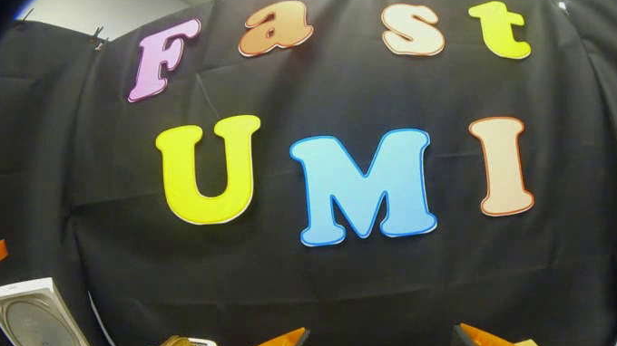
Q1. How far away does the spot at pixel (591, 183) sit from the point where this was shot?
A1. 51.0 cm

Q2. Estimate depth: the spot at pixel (252, 148).
A2. 76.1 cm

Q3. how far the spot at pixel (591, 183) from the spot at pixel (533, 253)
A3. 29.2 cm

